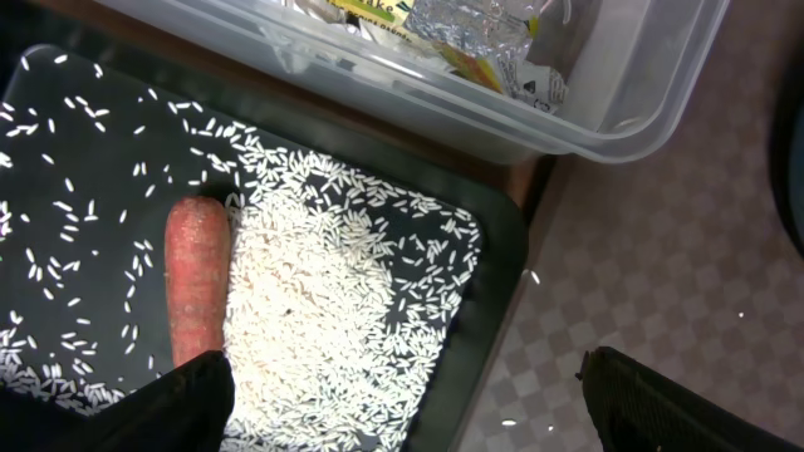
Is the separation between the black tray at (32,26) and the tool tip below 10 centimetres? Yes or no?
No.
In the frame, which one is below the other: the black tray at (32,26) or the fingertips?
The fingertips.
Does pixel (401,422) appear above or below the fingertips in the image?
Below.
